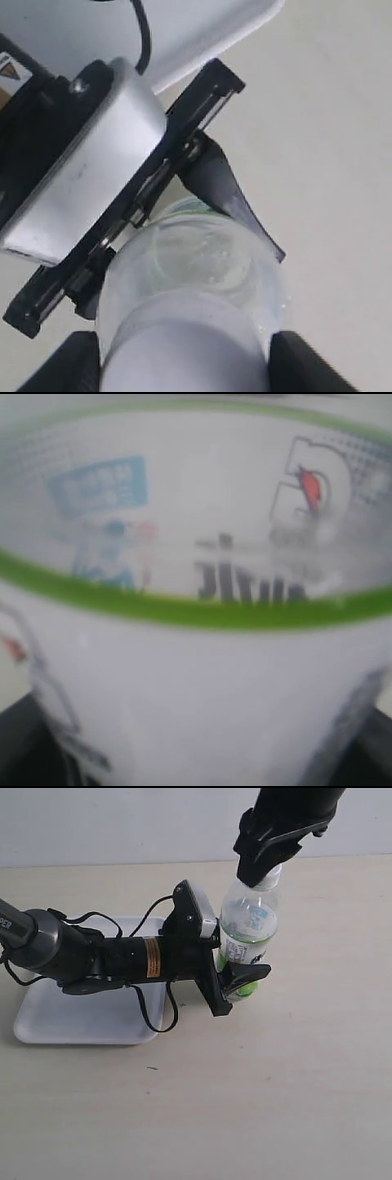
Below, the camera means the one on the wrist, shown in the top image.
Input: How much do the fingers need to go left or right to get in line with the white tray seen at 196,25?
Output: That's 1.3 cm to the right.
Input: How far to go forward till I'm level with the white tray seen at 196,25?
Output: Roughly 27.2 cm ahead of the tips.
